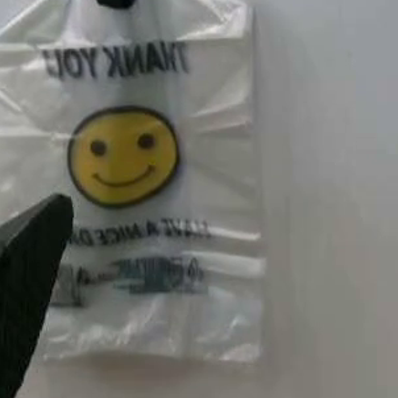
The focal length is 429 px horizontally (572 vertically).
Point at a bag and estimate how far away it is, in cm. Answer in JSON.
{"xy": [132, 189], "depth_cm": 49.1}
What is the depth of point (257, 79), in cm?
47.3
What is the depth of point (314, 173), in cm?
48.8
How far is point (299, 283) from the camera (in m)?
0.518
